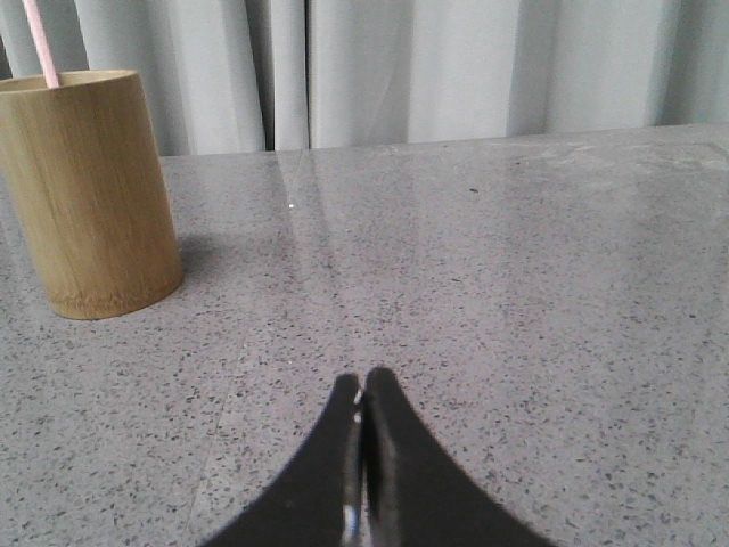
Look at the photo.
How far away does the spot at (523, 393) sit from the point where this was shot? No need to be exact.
246 mm
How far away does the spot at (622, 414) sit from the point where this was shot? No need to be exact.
230 mm
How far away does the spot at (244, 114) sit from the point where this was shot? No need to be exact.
652 mm
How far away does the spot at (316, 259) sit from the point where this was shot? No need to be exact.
384 mm
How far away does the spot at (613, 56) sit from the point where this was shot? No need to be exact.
648 mm
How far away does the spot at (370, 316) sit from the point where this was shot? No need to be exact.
312 mm
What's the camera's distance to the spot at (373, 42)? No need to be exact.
639 mm
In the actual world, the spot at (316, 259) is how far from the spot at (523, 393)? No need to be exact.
181 mm
